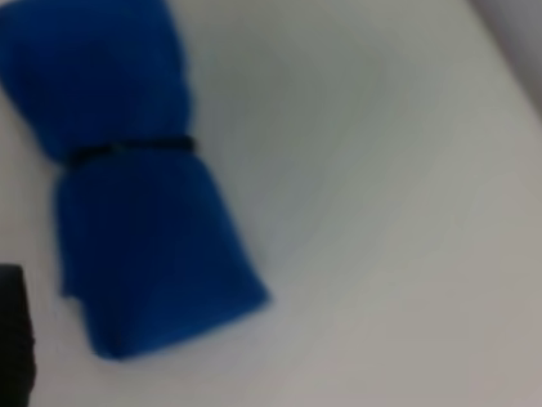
Straight-line distance, gripper fingertips to the cloth located at (117,217)?
a. 7 in b. 2 in c. 1 in d. 4 in
a.
